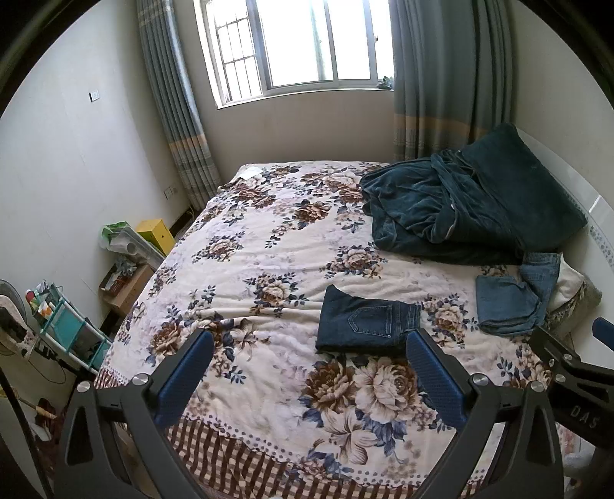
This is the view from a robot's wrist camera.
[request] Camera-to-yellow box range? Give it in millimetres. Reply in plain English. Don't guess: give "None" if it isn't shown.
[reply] Seen from the camera, the yellow box lies at a depth of 1533 mm.
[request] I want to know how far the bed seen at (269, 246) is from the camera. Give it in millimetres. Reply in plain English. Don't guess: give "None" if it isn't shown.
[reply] From the viewpoint of this photo, the bed seen at (269, 246) is 956 mm away.
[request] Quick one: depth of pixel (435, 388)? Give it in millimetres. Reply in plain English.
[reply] Pixel (435, 388) is at a depth of 93 mm.
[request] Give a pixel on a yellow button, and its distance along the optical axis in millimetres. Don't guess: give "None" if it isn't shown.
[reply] None
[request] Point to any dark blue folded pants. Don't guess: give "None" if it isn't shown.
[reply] (367, 321)
